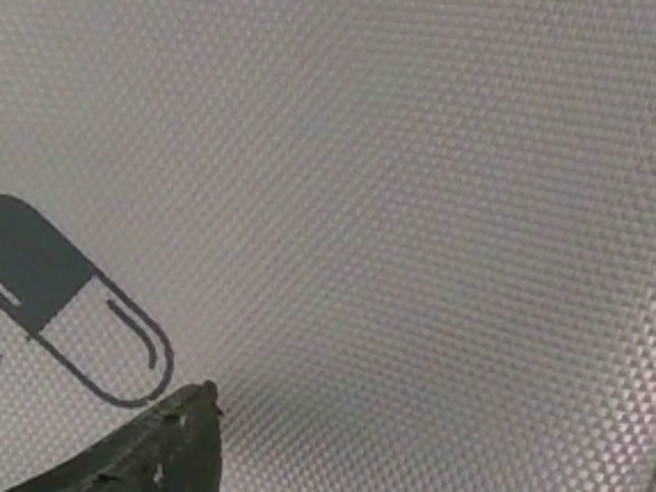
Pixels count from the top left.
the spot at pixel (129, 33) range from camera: 16 cm.
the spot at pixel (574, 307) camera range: 13 cm.
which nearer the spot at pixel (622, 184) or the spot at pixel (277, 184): The spot at pixel (622, 184).
